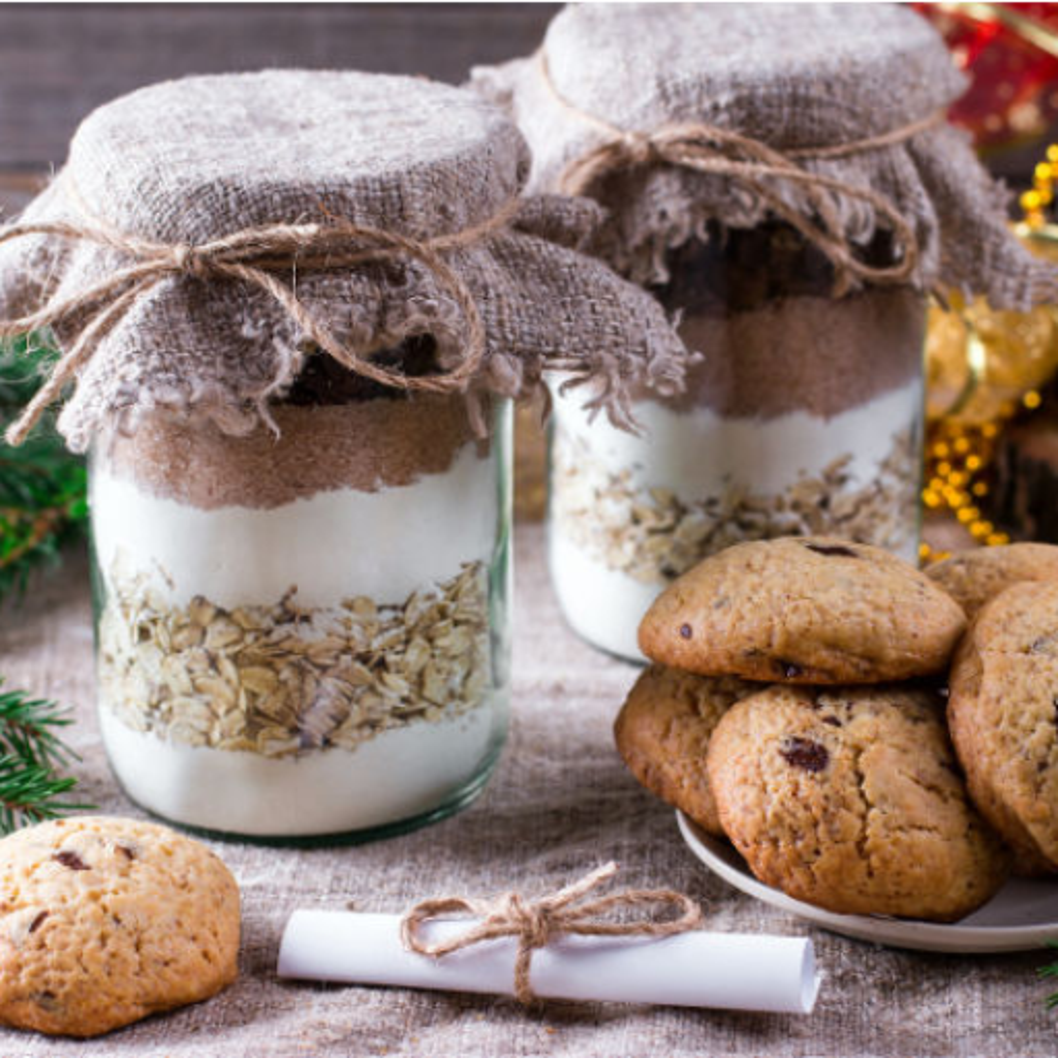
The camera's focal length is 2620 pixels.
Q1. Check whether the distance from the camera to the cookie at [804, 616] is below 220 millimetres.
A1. No

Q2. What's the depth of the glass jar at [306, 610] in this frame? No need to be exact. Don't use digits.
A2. Five hundred seventeen millimetres

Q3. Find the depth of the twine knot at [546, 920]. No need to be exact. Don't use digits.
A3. Four hundred eighty-six millimetres

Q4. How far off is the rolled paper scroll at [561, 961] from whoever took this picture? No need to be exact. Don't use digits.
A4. Four hundred eighty-three millimetres

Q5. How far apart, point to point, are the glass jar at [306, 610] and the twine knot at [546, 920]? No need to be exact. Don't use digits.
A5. Eighty millimetres

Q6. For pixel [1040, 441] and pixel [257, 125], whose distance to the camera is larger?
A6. Pixel [1040, 441]

